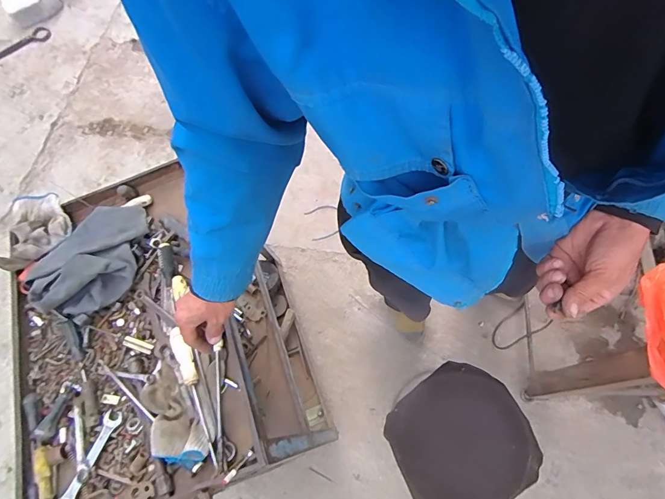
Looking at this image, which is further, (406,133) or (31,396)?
(31,396)

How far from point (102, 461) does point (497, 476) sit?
773mm

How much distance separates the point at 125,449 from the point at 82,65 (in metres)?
2.00

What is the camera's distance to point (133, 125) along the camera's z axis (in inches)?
74.46

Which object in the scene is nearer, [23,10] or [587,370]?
[587,370]

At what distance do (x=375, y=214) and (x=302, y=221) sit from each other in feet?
3.67

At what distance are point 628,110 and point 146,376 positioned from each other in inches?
30.91

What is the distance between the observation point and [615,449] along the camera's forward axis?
116.1 centimetres

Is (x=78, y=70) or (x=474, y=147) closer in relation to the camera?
(x=474, y=147)

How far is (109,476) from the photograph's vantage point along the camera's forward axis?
2.346ft

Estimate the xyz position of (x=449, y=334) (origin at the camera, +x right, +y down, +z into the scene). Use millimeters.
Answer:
(419, 302, 1343)

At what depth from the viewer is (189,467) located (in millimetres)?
677

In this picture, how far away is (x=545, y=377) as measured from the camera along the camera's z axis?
101.3 centimetres

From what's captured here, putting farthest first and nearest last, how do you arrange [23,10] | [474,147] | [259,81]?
[23,10] > [259,81] > [474,147]

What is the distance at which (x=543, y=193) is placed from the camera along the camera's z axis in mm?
231

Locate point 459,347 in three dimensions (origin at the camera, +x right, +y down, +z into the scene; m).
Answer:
(0.452, 0.341, 1.324)

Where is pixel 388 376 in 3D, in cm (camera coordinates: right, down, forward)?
(19.6, 43.4, 131.8)

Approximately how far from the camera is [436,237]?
43.0 cm

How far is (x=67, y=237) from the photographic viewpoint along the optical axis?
0.88 meters

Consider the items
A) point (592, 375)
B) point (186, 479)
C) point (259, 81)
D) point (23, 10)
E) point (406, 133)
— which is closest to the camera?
point (406, 133)

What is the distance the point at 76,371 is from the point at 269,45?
0.79m

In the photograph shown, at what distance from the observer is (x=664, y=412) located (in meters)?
1.14

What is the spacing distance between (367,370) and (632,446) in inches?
34.70
